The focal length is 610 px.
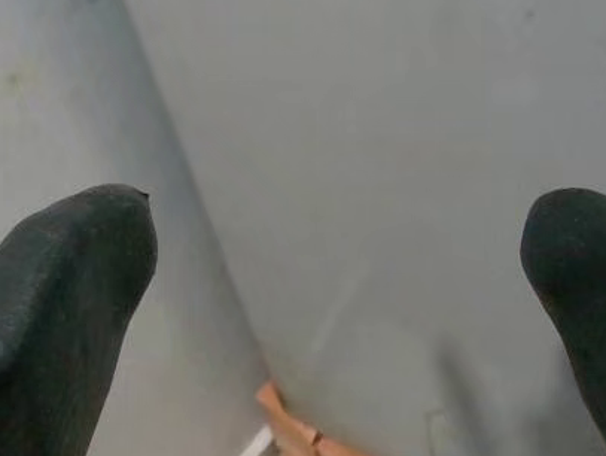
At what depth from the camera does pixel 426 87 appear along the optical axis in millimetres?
282

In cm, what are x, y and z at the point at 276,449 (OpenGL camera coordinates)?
(-3.6, -29.7, -84.5)

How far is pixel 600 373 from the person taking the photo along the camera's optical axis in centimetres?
8.5

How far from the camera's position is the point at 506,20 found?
0.235 meters

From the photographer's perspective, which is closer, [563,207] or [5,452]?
[5,452]

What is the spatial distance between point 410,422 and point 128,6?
0.384 meters

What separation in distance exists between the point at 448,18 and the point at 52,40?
1.092 ft

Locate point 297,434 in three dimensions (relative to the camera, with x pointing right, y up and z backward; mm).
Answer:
(-6, -232, -706)

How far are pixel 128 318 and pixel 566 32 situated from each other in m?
0.200

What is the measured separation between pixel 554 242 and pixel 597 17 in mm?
158

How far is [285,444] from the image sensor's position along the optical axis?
73.8 cm

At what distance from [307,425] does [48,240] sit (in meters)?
0.644

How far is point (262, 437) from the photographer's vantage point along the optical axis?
857 millimetres

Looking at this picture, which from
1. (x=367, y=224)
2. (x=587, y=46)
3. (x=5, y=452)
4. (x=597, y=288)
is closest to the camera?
(x=5, y=452)

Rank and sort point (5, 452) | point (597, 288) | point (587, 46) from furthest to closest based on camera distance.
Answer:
point (587, 46), point (597, 288), point (5, 452)

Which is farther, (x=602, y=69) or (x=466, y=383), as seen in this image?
(x=466, y=383)

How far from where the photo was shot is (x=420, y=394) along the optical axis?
470mm

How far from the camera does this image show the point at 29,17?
0.440 metres

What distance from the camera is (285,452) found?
2.471ft

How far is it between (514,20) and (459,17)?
0.024 metres

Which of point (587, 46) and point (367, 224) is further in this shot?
point (367, 224)

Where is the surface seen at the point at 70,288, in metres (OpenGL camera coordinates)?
(-0.027, -0.007, -0.072)

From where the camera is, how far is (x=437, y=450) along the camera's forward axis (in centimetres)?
51.3
